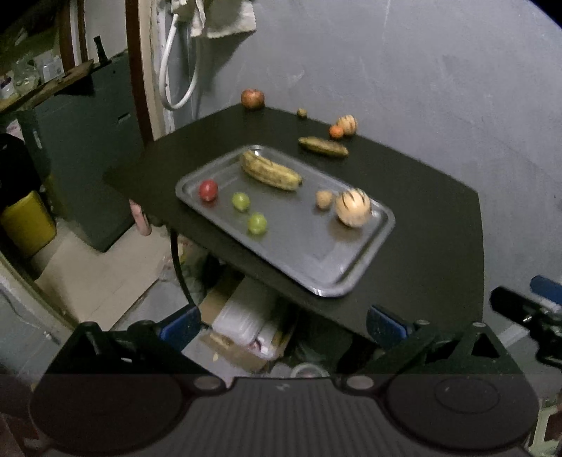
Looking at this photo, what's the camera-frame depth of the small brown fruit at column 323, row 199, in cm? 38.2 centimeters
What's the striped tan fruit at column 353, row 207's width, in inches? 2.0 inches
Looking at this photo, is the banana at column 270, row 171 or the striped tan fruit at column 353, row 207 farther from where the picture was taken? the banana
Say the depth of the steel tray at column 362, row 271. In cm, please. 31.3 centimeters
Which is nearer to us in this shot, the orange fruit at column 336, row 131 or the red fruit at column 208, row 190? the red fruit
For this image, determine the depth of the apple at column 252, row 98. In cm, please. 61.6 centimeters
